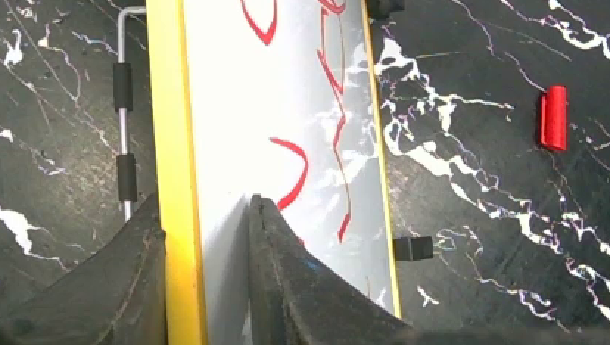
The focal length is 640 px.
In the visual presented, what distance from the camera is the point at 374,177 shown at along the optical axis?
1.185 ft

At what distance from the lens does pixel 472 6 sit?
1.407 feet

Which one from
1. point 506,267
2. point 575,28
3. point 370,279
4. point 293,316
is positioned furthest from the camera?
point 575,28

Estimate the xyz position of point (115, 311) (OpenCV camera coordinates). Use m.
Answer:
(-0.024, 0.017, 0.078)

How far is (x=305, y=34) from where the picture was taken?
227mm

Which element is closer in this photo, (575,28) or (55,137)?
(55,137)

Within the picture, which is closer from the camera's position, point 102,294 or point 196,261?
point 102,294

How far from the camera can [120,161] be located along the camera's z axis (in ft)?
1.173

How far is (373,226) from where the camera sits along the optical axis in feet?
1.095

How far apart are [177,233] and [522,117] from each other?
356 millimetres

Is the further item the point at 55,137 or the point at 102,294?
the point at 55,137

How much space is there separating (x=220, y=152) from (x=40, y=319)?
6.4 centimetres

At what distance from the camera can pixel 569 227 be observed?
434mm

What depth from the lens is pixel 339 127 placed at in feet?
0.906

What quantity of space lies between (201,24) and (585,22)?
391mm

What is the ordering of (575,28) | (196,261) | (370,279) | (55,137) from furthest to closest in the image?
(575,28)
(55,137)
(370,279)
(196,261)

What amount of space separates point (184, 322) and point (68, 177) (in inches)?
10.30

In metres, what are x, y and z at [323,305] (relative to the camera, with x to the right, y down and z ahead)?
(0.002, 0.018, 0.087)

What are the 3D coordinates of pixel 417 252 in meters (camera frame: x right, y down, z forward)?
(0.066, 0.048, 0.399)

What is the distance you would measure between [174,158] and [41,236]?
0.852 feet

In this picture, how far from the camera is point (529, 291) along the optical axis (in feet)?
1.385

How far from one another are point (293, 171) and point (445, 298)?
0.796 feet

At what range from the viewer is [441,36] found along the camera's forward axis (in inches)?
16.58
